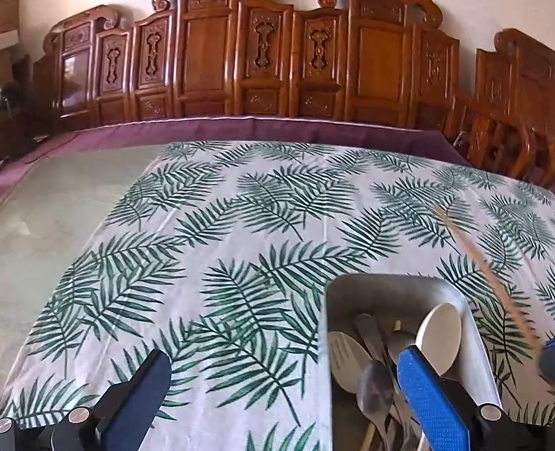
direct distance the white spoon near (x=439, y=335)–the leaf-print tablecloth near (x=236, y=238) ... 23.9 centimeters
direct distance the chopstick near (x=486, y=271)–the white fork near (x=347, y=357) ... 24.0 centimeters
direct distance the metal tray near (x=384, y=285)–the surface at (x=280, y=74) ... 109.1 centimeters
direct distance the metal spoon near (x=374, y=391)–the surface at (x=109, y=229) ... 36.7 centimeters
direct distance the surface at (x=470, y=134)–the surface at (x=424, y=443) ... 110.0 centimeters
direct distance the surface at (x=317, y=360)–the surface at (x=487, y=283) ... 23.4 centimeters
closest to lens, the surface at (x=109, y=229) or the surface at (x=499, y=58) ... the surface at (x=109, y=229)
